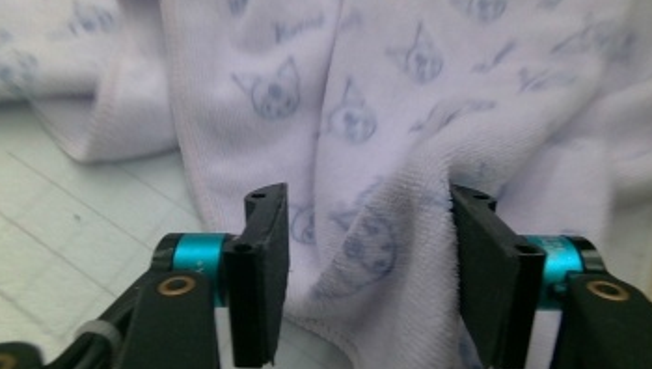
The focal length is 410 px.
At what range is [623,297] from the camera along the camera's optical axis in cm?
6.7

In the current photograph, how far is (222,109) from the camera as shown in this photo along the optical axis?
0.538 ft

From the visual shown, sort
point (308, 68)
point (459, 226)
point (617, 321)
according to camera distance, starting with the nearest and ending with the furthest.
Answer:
point (617, 321) → point (459, 226) → point (308, 68)

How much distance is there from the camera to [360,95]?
170 mm

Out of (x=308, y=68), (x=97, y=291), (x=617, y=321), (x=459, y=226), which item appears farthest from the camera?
(x=308, y=68)

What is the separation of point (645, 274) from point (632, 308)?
11.7cm

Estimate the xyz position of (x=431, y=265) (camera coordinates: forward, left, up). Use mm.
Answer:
(95, -25, -19)

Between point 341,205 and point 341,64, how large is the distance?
73mm

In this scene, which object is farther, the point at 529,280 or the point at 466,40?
the point at 466,40

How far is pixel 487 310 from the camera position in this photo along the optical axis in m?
0.079

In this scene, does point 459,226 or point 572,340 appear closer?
point 572,340

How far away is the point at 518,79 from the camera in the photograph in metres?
0.167

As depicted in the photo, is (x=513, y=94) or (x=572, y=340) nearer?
(x=572, y=340)

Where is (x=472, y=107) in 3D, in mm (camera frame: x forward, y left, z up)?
(149, -54, 28)

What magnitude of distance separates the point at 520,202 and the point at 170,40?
153 millimetres

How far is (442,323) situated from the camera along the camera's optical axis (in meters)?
0.090

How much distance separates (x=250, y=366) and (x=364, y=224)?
0.046m

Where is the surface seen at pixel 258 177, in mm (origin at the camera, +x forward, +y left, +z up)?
(158, 27, 2)

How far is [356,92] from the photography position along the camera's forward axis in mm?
172

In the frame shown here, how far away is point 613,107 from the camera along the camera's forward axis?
0.177 m

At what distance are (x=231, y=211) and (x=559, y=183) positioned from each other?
0.419 ft

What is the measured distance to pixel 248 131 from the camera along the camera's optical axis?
0.541ft
